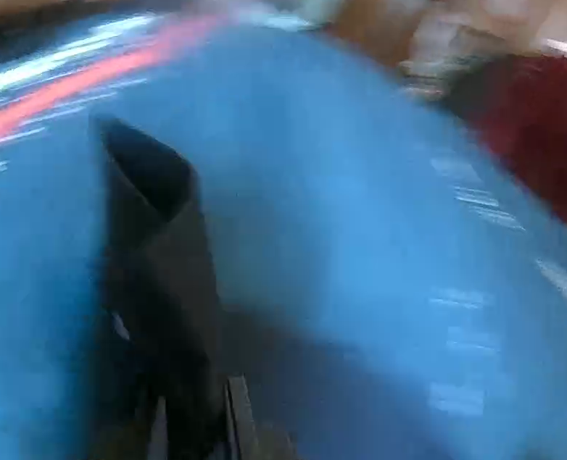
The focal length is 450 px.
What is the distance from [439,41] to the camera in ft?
5.158

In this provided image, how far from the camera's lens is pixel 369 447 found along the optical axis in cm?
19.7

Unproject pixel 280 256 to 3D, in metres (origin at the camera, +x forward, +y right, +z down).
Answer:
(0.253, -0.001, 0.015)

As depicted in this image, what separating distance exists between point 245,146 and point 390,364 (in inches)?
7.08

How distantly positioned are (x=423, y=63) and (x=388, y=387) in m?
1.651

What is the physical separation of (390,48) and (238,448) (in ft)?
5.835

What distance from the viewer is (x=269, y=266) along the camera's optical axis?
0.794 feet

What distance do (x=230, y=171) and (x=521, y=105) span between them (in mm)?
1236

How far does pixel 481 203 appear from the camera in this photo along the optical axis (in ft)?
2.214

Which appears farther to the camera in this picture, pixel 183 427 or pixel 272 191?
pixel 272 191

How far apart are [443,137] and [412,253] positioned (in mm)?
575

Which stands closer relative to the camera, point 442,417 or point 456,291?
point 442,417

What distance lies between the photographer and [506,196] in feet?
2.763

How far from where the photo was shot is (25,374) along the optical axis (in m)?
0.132

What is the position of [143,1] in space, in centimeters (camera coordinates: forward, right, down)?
(118.7, -38.8, -70.5)

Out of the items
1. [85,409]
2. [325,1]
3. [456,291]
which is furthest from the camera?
[325,1]

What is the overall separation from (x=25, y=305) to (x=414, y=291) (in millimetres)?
261

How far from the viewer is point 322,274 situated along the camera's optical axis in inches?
10.44

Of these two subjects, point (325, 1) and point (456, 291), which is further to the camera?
point (325, 1)

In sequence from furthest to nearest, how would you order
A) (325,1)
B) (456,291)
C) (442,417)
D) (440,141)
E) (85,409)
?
1. (325,1)
2. (440,141)
3. (456,291)
4. (442,417)
5. (85,409)

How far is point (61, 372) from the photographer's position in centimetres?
14.0

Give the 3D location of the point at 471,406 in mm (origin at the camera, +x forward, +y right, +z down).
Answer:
(276, 136, 117)

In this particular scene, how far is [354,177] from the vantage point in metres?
0.390
